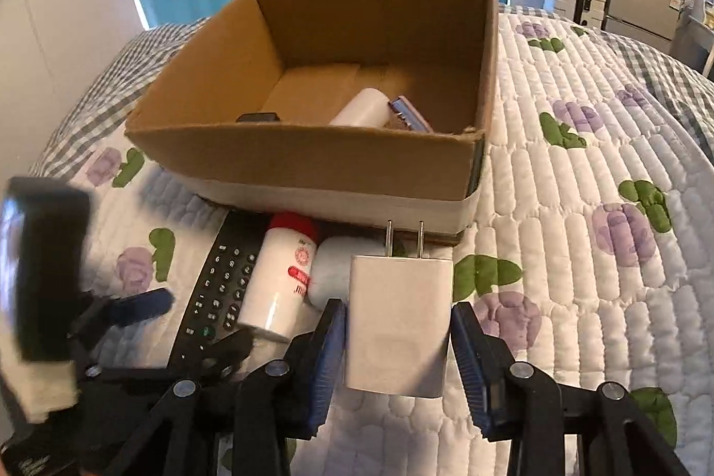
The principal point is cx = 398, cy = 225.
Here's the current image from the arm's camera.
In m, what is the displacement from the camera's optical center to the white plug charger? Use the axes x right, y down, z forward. [0.000, 0.033, 0.104]
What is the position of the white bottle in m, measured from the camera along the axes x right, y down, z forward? [-0.026, -0.083, 0.219]
